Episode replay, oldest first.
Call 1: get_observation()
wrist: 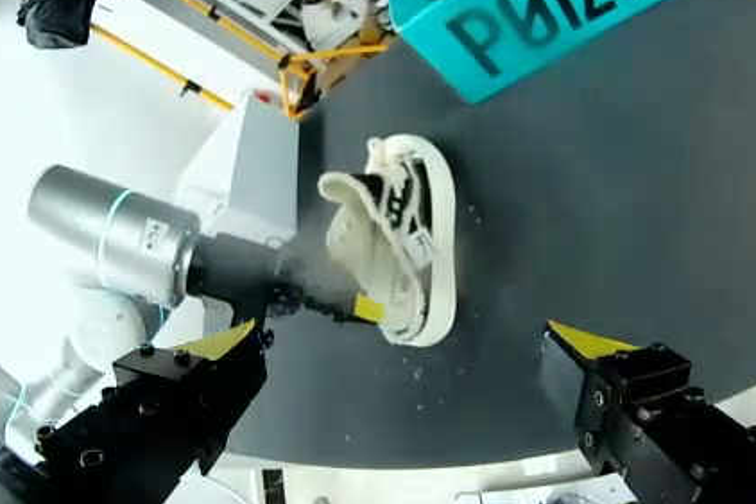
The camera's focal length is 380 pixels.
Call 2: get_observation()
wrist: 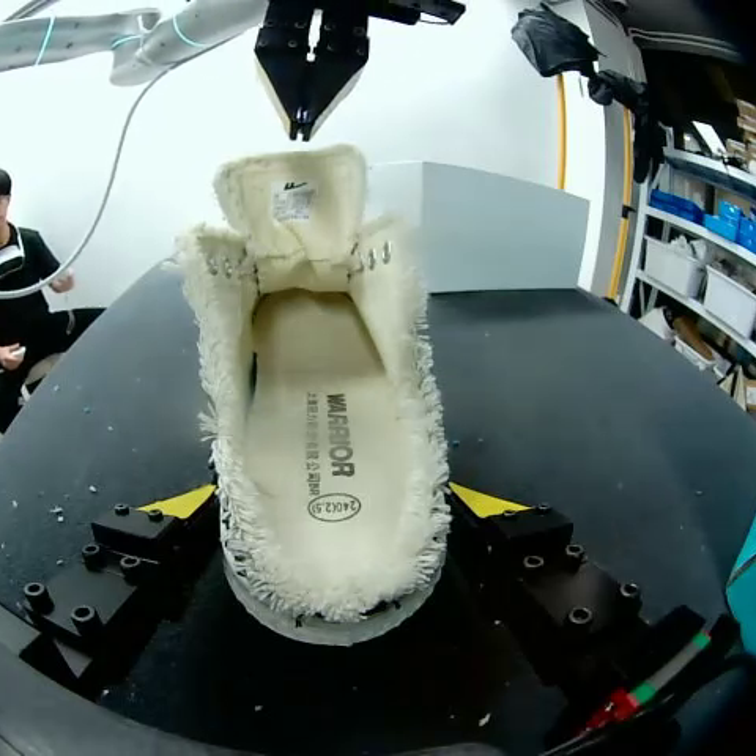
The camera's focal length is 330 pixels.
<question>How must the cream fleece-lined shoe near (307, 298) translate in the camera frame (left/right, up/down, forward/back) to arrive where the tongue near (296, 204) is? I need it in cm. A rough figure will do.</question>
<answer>0 centimeters left; 5 centimeters up; 3 centimeters back</answer>
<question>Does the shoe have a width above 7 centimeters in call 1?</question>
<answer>yes</answer>
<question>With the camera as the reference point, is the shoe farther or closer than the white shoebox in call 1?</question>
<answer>closer</answer>
